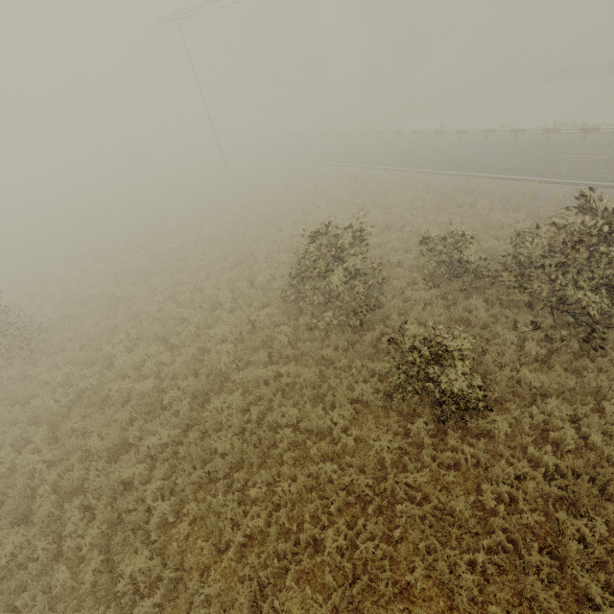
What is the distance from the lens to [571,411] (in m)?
6.71

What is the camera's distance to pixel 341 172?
2347cm

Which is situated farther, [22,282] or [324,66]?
[324,66]

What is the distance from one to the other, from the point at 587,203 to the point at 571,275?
6.18 feet

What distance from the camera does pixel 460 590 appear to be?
15.7ft

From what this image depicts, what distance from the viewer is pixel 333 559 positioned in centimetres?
547

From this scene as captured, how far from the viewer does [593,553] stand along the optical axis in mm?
5023

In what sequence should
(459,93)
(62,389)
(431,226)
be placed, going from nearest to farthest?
(62,389), (431,226), (459,93)

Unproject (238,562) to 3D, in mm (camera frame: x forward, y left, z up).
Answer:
(5816, 1300, -4844)

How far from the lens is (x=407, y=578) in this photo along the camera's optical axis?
5.00 m

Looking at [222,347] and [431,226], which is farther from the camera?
[431,226]

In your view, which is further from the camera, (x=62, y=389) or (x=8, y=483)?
(x=62, y=389)

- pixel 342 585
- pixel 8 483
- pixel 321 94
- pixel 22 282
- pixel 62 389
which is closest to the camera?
pixel 342 585

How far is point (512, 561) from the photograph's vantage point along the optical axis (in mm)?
5137

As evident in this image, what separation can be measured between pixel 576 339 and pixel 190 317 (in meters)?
12.1

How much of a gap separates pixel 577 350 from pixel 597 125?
2257cm
